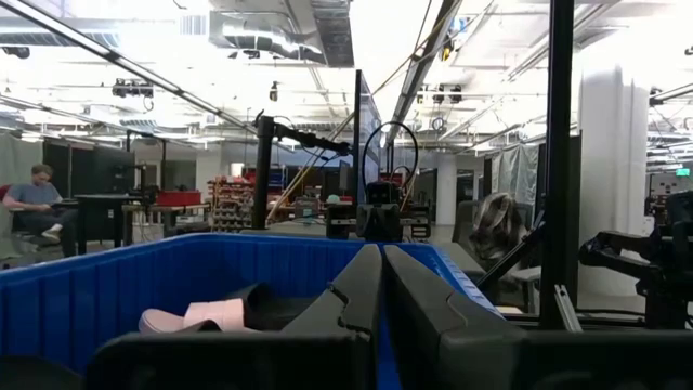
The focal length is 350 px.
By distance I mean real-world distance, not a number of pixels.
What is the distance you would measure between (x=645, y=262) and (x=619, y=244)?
0.052 m

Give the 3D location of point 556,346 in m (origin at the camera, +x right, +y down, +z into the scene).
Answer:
(0.021, 0.015, 0.035)

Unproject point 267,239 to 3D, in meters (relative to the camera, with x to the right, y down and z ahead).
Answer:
(-0.142, 0.073, 0.611)

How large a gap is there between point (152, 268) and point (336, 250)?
10.80 inches

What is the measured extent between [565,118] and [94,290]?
2.565 feet

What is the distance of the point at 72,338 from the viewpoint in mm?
347

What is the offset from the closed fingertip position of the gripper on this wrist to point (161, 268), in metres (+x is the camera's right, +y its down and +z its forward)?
(-0.271, 0.078, 0.374)

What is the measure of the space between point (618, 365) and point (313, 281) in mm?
585

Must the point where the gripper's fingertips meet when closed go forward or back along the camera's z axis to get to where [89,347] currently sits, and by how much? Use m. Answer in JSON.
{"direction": "forward", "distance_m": 0.254}

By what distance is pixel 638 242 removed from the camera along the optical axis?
0.655 metres

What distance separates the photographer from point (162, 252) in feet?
1.605

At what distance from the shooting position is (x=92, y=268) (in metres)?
0.376

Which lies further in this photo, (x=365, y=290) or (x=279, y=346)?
(x=365, y=290)

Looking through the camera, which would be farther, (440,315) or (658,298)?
(658,298)

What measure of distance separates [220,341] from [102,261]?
447 millimetres

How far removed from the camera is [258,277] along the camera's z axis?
0.613 metres

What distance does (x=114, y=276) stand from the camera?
40.3 cm

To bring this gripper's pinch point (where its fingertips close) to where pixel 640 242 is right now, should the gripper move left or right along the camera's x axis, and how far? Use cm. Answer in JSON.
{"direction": "right", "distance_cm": 53.9}

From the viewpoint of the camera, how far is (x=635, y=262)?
637 millimetres

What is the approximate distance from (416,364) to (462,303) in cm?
1.6

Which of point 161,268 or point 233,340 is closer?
point 233,340

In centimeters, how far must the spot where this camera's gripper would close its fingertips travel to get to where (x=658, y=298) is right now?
75.5

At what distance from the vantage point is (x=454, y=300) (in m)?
0.069

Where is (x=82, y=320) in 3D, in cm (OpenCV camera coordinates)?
(-27.8, 12.7, 36.1)

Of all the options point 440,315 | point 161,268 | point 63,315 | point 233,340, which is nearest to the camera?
point 233,340

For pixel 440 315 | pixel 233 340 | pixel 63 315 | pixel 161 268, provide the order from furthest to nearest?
pixel 161 268 > pixel 63 315 > pixel 440 315 > pixel 233 340

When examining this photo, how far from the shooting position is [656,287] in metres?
0.617
